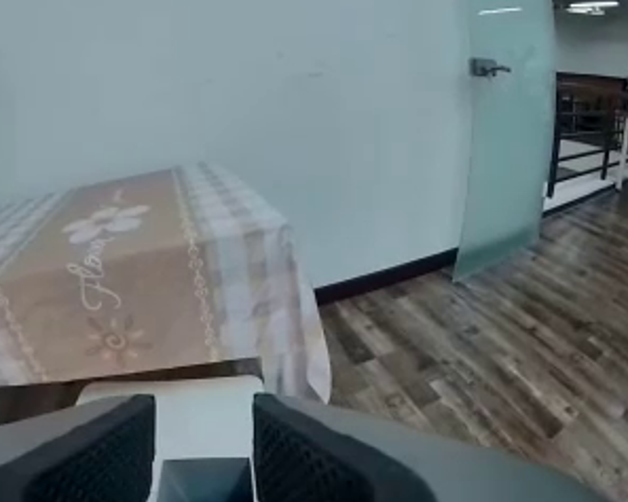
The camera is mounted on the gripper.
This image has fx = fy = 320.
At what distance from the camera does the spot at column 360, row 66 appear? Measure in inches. 45.3 in
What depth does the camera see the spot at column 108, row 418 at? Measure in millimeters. 74 mm
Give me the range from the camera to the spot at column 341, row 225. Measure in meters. 1.373 m
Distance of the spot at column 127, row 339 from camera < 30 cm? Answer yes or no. no
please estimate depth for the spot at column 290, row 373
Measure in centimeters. 59.4 cm
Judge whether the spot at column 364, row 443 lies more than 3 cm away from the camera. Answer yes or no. yes
